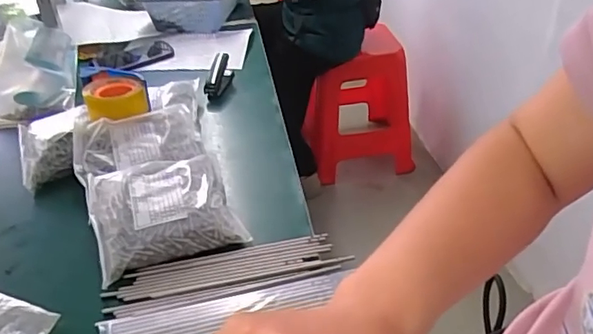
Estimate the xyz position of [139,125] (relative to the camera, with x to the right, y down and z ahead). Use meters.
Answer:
(-0.242, -0.064, 0.807)

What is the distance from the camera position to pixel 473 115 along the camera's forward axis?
5.335 feet

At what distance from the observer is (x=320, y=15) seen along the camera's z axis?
147.5 cm

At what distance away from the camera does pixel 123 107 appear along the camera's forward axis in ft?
2.737

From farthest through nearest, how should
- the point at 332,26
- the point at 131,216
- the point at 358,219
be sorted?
the point at 358,219
the point at 332,26
the point at 131,216

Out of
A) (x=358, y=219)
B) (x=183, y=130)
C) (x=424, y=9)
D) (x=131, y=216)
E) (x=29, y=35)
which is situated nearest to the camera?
(x=131, y=216)

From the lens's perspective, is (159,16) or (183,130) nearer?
(183,130)

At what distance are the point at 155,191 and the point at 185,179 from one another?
4.3cm

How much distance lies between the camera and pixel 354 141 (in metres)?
1.780

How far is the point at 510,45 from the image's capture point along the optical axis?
4.508 ft

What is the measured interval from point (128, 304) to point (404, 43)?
4.488 ft

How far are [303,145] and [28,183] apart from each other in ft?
3.495

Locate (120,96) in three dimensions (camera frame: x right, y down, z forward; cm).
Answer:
(-28.1, -11.3, 83.4)

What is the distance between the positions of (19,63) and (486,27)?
1.081 meters

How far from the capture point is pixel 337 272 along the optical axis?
62.4cm

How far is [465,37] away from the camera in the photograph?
1366mm

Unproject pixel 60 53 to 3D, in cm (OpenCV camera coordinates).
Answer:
(-45.3, -21.8, 100.2)

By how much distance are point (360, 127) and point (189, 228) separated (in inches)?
56.32

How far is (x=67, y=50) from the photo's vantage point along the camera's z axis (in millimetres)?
1015

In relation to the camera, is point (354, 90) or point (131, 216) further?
point (354, 90)

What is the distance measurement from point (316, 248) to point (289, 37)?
38.76 inches

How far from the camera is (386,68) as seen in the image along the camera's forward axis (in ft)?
5.607
